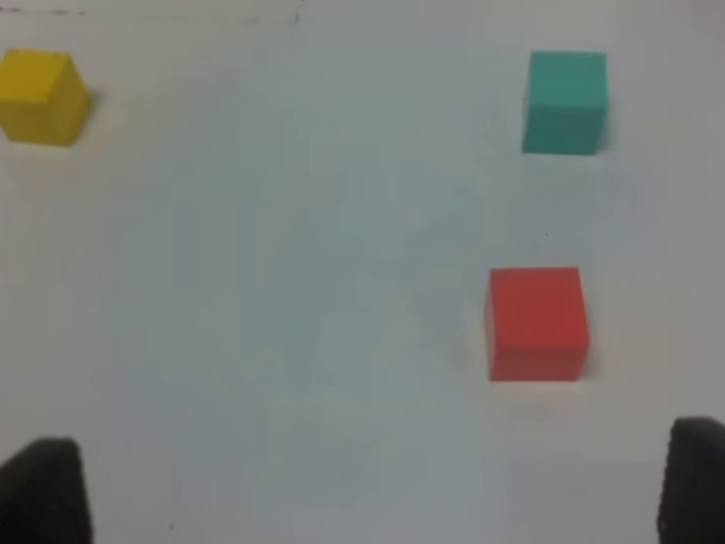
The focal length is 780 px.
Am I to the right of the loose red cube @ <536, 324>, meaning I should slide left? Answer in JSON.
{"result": false}

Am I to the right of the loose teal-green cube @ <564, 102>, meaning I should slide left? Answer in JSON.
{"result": false}

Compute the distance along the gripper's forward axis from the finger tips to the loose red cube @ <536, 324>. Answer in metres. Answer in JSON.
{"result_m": 0.214}

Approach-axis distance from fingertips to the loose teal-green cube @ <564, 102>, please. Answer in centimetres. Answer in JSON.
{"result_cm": 32.3}

